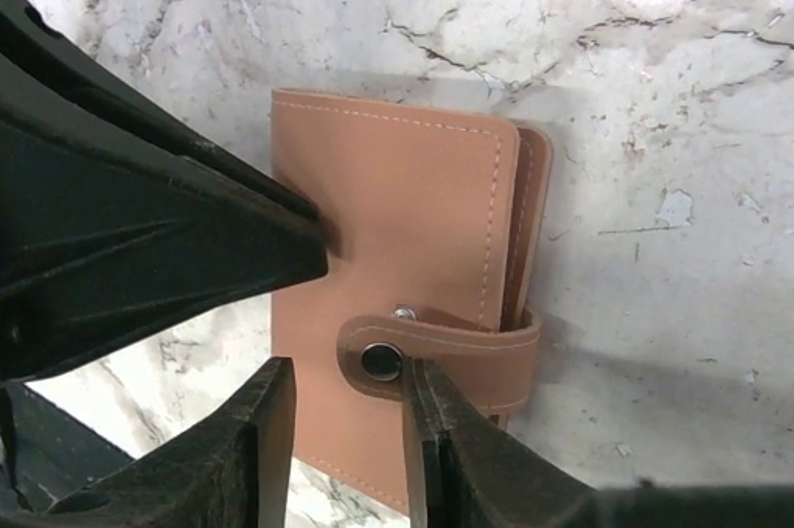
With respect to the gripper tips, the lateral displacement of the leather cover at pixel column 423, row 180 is 0.017 meters to the right.
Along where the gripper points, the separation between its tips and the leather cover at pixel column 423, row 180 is 0.033 meters.
